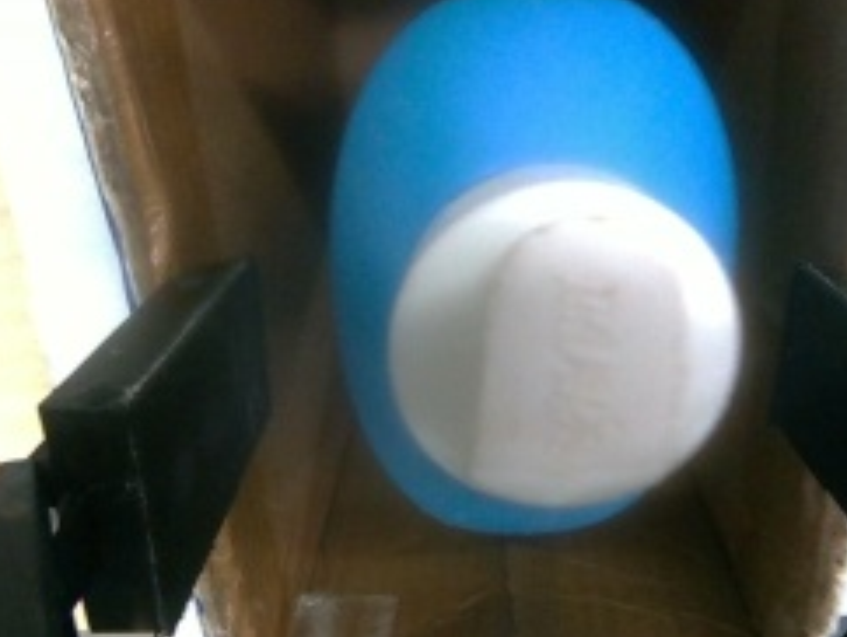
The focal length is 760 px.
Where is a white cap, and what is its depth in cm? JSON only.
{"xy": [565, 313], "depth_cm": 6.5}
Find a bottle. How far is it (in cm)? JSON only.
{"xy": [533, 197], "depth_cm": 6.6}
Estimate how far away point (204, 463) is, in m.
0.081
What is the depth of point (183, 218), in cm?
9.1
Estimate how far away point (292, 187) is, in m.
0.170
